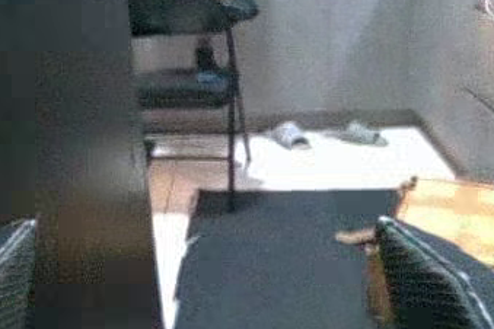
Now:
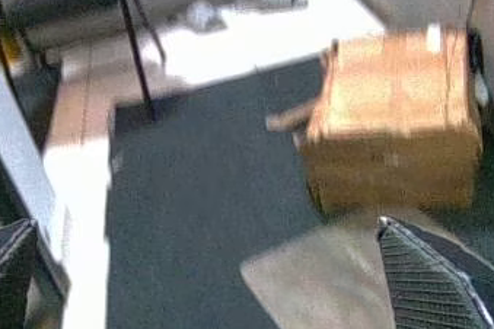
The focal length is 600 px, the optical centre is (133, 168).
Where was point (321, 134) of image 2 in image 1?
hidden
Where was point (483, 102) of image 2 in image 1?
out of view
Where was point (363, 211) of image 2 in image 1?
hidden
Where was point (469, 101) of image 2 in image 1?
out of view
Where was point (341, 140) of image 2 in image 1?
hidden
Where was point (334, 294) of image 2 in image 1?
out of view
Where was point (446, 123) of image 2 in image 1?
out of view
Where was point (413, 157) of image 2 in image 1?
hidden
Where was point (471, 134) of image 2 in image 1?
out of view
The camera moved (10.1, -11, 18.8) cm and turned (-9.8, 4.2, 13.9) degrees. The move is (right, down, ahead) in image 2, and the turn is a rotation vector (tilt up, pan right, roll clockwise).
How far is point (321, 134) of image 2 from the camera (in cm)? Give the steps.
Same point in image 1: hidden, so can't triangulate
Estimated depth: about 112.6 cm
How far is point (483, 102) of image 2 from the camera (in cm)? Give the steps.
Same point in image 1: out of view, so can't triangulate
Estimated depth: about 123.4 cm
